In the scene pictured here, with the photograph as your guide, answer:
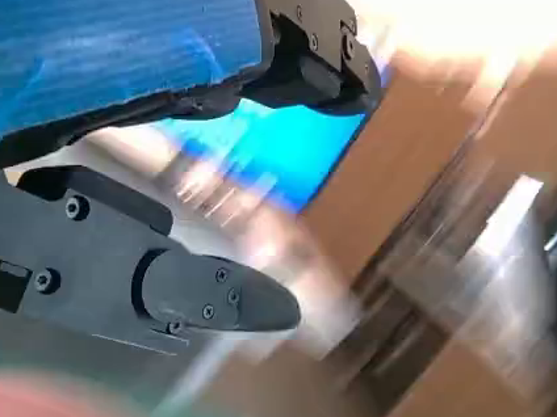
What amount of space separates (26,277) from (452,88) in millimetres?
3104

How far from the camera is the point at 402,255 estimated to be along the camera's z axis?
9.197ft

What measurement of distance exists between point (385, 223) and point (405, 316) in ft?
1.88

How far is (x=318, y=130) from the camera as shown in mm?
1164

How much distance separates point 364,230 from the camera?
300.2 centimetres

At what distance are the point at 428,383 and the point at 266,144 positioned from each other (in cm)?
157.1

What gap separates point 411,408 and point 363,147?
1.55 metres

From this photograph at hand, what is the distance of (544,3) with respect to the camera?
2641mm

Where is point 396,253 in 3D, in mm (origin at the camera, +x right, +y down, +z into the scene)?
(643, 249, 2825)

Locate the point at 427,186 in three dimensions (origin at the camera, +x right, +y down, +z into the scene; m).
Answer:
(0.824, -0.119, 2.857)

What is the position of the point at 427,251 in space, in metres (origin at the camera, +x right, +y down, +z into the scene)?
(0.788, 0.227, 2.726)

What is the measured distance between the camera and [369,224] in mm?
2995

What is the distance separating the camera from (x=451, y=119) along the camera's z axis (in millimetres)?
2891

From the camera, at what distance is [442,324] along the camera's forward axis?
243.4 cm

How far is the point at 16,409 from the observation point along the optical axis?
26.5 centimetres

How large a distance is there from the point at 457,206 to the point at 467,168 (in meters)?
0.21

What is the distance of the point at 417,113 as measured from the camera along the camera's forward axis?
9.902 ft
